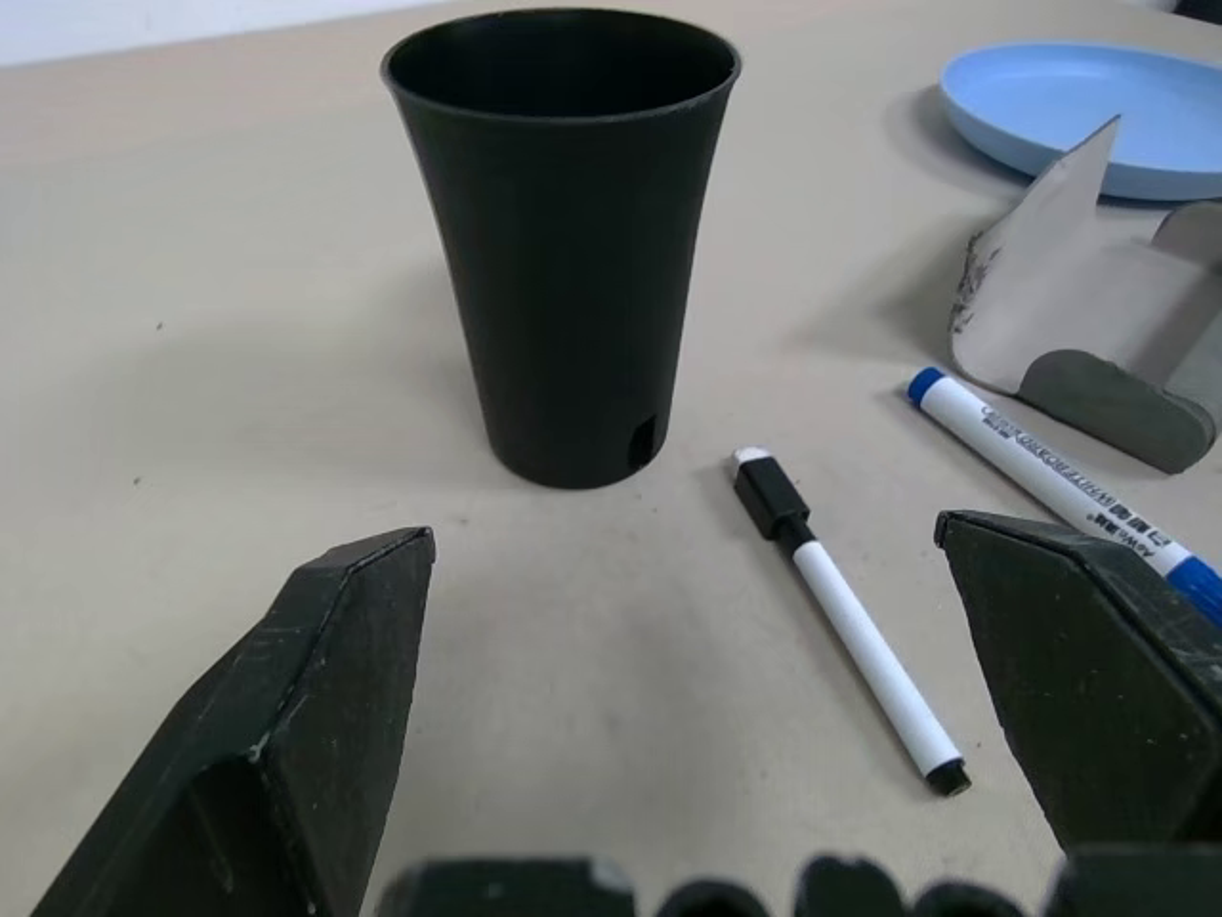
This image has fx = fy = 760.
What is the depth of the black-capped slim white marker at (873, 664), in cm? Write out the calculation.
True size ≈ 9.5 cm
Opposite edges: (740, 449), (953, 793)
Size in the image = sqrt((953 - 740)^2 + (793 - 449)^2) = 405 px
Distance from the camera = focal length * true size / size in the image = 760 * 9.5 / 405 = 17.8 cm
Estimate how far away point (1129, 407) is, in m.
0.21
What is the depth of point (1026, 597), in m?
0.08
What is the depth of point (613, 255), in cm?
15.6
